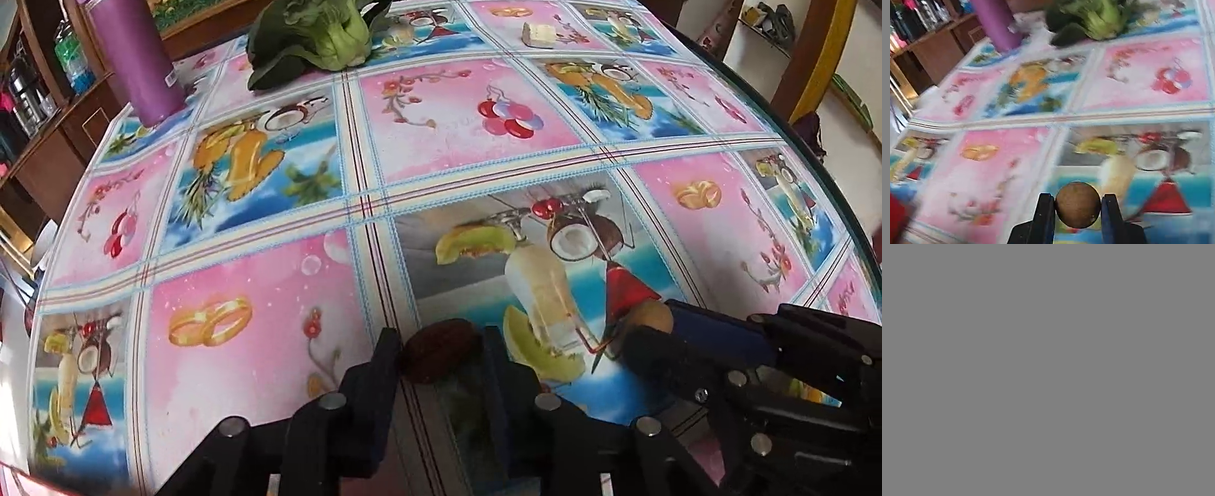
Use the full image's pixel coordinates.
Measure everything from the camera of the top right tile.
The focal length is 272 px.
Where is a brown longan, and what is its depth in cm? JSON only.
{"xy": [1078, 204], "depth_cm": 11.4}
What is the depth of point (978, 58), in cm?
49.3
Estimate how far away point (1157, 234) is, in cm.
14.8
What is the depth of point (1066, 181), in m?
0.204
